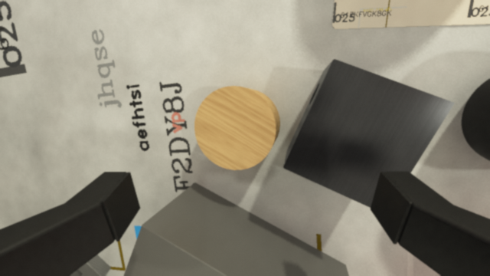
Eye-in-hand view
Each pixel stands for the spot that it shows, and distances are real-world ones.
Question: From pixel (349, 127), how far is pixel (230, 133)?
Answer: 0.066 meters

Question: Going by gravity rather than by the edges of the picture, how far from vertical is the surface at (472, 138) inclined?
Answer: 8°

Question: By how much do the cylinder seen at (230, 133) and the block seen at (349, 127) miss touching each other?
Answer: 0.010 meters

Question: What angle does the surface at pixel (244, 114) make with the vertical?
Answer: 90°

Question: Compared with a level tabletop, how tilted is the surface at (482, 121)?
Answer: 85°

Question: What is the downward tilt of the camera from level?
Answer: 74°

